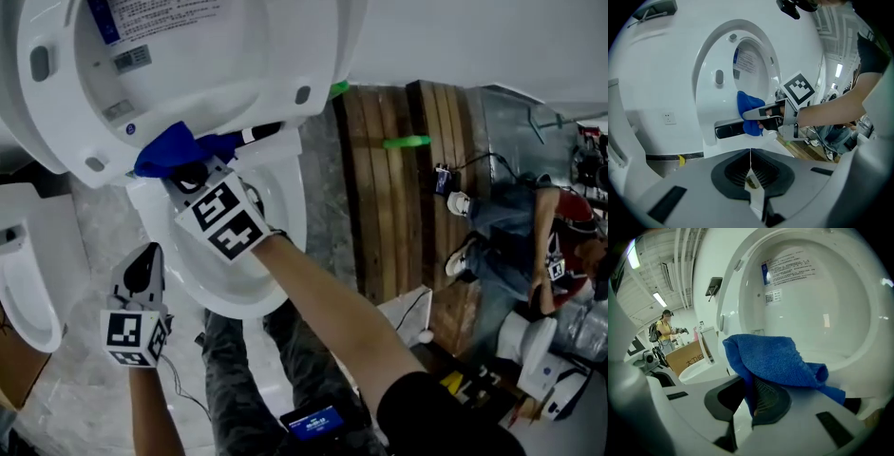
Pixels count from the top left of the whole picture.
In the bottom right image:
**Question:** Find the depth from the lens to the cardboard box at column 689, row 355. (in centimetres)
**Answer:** 69.5

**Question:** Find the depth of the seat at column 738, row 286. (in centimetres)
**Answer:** 13.1

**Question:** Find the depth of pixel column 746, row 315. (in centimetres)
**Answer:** 21.5

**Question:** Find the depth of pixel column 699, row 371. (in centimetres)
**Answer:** 54.7

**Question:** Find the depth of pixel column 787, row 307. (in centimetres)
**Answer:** 13.2

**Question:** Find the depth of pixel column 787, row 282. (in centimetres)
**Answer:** 11.5

